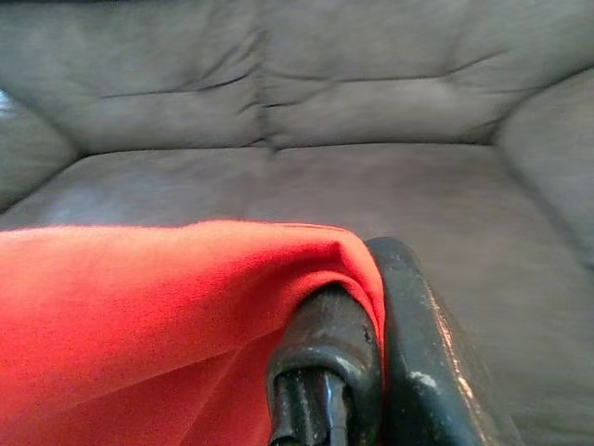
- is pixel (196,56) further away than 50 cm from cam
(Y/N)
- Y
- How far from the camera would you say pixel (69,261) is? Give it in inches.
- About 3.0 in
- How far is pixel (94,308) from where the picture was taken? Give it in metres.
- About 0.072 m
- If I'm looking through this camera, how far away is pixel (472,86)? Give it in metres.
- About 0.715 m
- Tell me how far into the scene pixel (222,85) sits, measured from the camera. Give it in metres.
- About 0.808 m
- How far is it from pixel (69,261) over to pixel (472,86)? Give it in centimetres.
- About 79.3 cm
